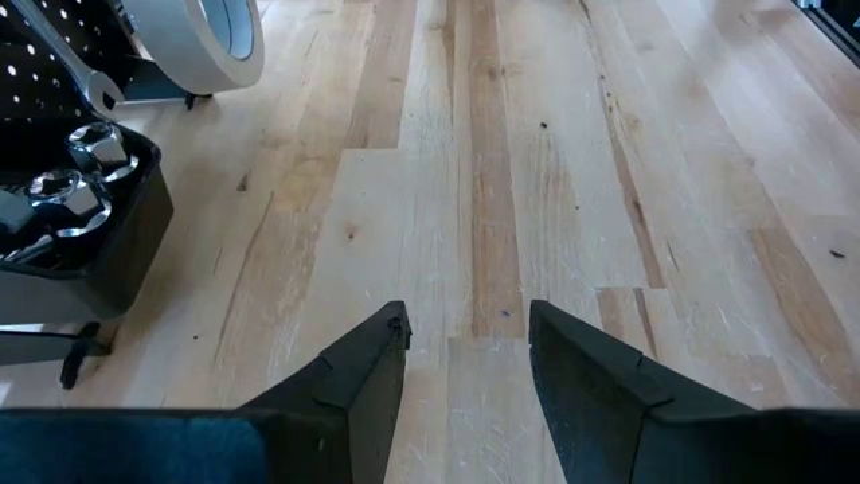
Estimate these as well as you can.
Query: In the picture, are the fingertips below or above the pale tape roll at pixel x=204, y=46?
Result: The fingertips appear below the pale tape roll at pixel x=204, y=46 in the picture.
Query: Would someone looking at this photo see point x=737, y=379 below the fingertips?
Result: Yes.
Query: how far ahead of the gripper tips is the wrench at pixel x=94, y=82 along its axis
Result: 6.7 inches.
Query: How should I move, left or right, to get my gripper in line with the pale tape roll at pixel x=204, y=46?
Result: Left for the pale tape roll at pixel x=204, y=46.
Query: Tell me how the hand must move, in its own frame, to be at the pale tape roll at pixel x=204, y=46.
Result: Move 6.1 inches to the left, 3.2 inches up and 7.8 inches forward.
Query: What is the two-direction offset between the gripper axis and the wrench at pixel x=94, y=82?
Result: Aligning the claw with the wrench at pixel x=94, y=82 in the gripper's frame takes 8.1 inches to the left and 2.3 inches up.
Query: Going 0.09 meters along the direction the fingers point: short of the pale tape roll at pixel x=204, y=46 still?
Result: yes
